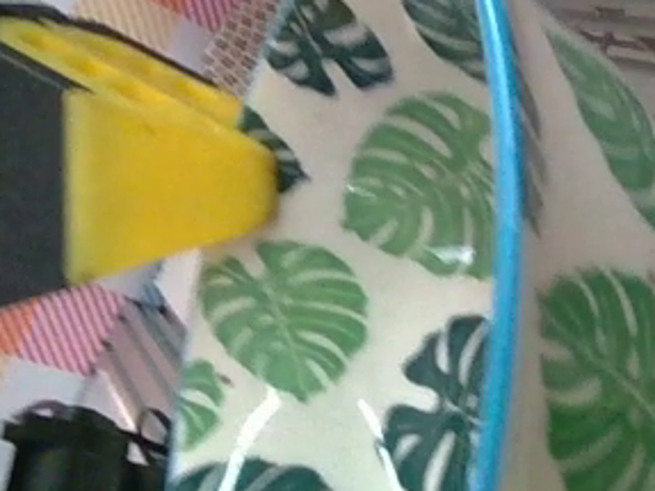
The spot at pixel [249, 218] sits 16.8 cm from the camera.
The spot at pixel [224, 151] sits 16.4 cm from the camera.
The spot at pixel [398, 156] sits 16.2 cm from the camera.
